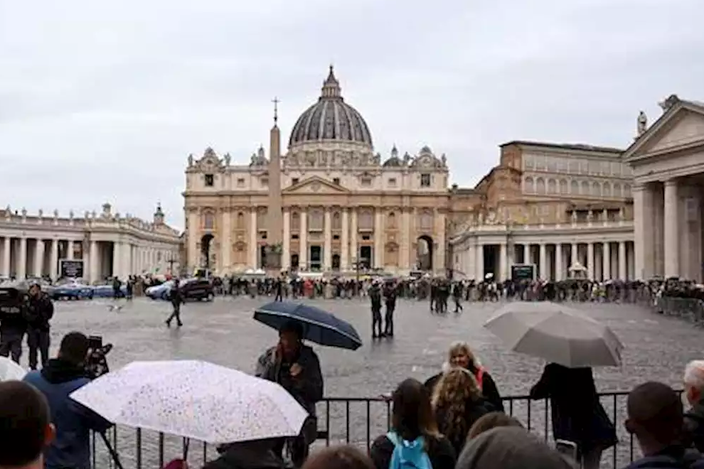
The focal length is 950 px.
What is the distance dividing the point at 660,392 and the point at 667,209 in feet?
168

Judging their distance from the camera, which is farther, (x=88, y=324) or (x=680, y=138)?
(x=680, y=138)

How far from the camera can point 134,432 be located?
34.5 feet

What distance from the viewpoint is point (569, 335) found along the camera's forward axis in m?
6.75

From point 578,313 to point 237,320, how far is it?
26187mm

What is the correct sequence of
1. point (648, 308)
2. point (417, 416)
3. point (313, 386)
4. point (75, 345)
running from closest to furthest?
point (417, 416) → point (75, 345) → point (313, 386) → point (648, 308)

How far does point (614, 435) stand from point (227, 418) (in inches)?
130

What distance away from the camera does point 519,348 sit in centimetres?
681

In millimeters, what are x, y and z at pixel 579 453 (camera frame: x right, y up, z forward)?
(1581, -1528, 6661)

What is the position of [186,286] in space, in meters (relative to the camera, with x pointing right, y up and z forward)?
(-9.26, -2.89, 52.95)

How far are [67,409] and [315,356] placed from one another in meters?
2.16

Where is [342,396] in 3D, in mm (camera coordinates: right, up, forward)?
(-136, -2273, 13332)

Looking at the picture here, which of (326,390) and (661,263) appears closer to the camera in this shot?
(326,390)

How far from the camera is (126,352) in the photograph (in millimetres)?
20127

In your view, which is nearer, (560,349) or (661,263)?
(560,349)

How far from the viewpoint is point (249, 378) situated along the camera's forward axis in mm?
4941

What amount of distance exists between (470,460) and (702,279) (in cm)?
5271

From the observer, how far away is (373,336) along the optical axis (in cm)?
2492

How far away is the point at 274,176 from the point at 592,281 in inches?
936

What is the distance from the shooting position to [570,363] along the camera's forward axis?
6.52 metres

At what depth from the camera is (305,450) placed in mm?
6660

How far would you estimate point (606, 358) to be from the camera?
21.6 ft

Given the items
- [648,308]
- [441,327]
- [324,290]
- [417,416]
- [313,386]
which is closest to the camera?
[417,416]
